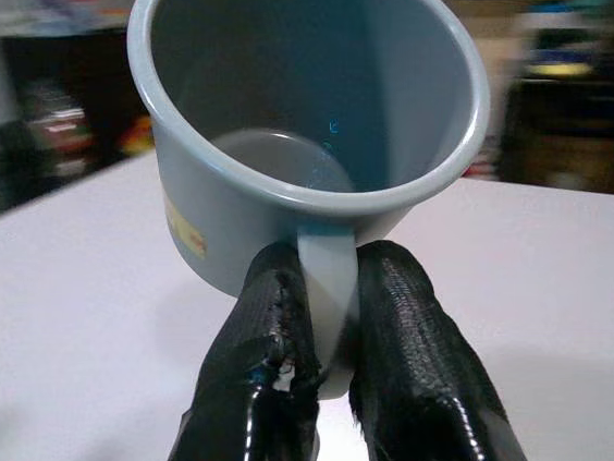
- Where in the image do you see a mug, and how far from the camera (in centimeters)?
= [306, 134], 17 cm
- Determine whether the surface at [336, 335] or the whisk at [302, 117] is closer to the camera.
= can't see any whisk
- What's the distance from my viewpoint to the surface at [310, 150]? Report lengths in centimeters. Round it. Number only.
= 17
